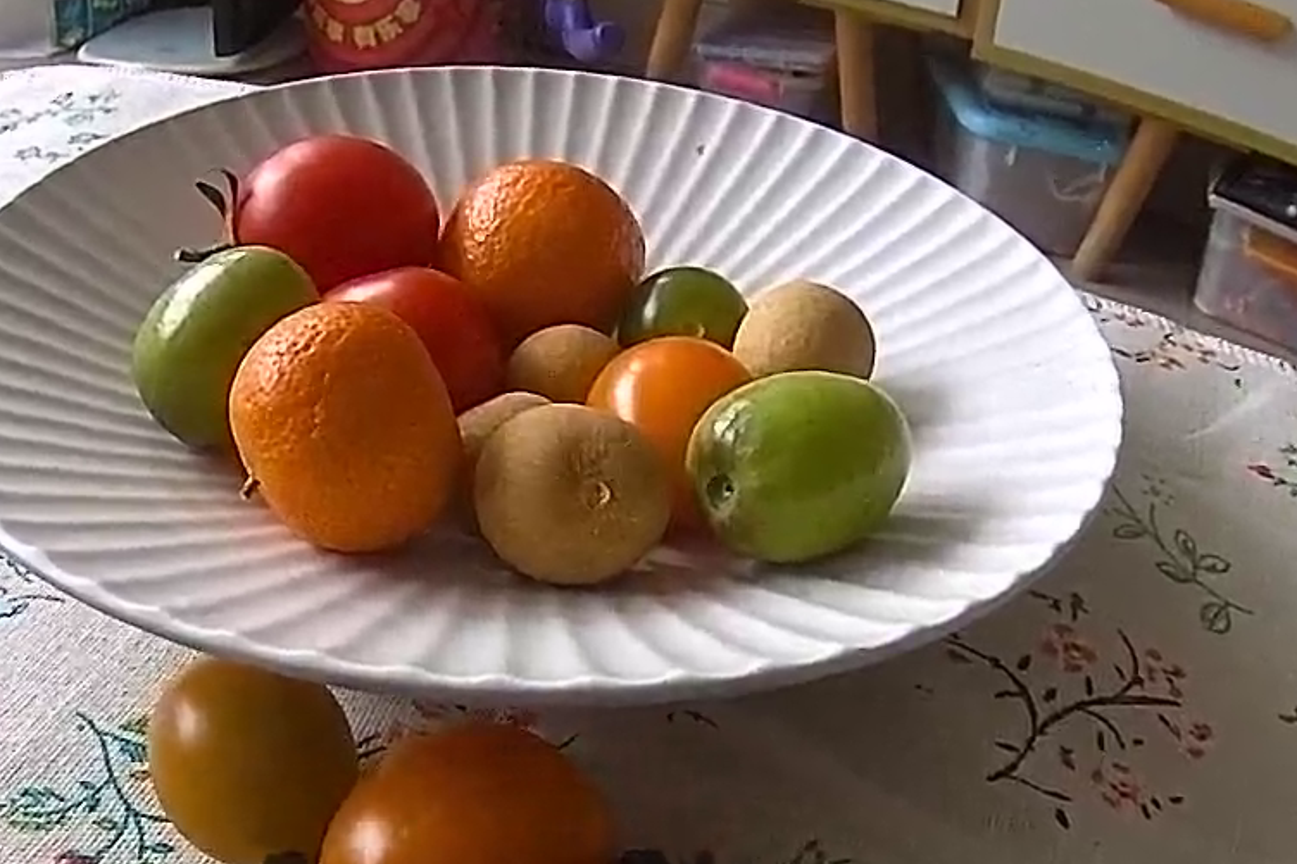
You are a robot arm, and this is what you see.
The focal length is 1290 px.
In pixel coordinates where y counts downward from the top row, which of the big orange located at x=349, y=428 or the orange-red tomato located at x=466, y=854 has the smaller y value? The big orange.
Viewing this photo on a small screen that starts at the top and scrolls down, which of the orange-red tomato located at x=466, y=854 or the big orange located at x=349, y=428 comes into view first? The big orange.
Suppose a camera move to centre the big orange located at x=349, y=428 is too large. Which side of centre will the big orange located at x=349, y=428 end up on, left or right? Right.
